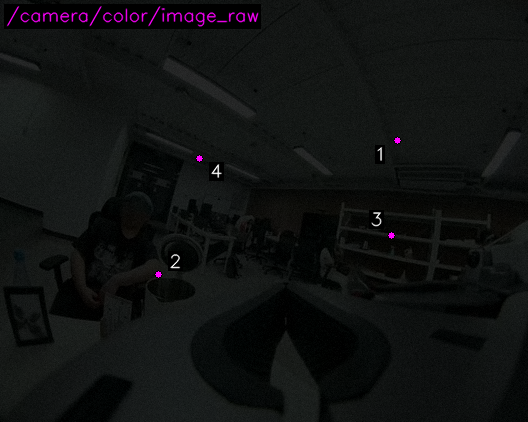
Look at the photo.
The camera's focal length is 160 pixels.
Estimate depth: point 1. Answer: 2.00 m
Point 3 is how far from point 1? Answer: 1.82 m
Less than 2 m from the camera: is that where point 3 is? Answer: No
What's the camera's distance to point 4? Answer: 4.49 m
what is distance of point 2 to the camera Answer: 0.87 m
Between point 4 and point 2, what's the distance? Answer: 4.25 m
